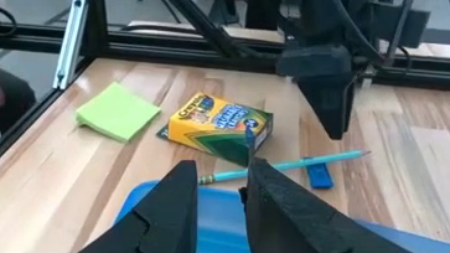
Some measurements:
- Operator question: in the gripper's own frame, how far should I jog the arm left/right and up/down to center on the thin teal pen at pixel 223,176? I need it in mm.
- Move the gripper 30 mm to the right and 149 mm down.
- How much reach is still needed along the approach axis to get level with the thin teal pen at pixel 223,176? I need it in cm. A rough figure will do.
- Around 26 cm to go.
